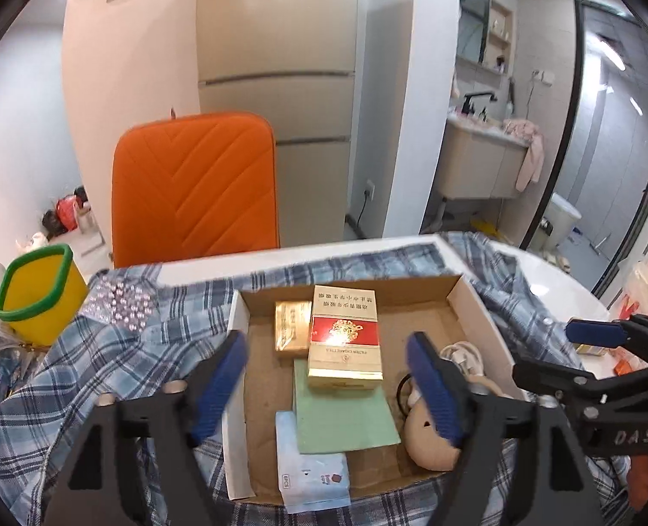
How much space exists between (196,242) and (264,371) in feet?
0.895

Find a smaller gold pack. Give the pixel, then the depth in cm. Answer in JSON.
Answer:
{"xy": [290, 330], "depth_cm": 22.8}

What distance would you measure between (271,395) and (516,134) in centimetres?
175.3

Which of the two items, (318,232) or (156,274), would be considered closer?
(156,274)

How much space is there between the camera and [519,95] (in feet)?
4.017

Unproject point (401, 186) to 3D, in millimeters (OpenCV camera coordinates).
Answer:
(364, -360, 1170)

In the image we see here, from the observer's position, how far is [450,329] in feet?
0.857

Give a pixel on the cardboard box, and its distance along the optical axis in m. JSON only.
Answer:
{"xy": [476, 317], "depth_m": 0.238}

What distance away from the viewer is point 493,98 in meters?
1.146

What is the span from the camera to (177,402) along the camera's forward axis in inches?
2.41

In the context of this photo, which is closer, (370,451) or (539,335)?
(370,451)

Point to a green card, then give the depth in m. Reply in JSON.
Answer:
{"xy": [347, 416], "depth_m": 0.167}

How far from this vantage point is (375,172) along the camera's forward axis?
1282 mm

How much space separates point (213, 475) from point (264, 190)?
33.1cm

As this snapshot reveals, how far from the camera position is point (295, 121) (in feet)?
2.614

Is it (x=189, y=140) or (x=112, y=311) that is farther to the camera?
(x=189, y=140)

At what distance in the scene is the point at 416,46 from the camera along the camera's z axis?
73.3 centimetres

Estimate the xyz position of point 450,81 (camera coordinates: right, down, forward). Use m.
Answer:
(0.551, -0.796, 0.851)

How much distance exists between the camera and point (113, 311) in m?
0.225

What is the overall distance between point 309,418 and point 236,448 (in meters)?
0.058
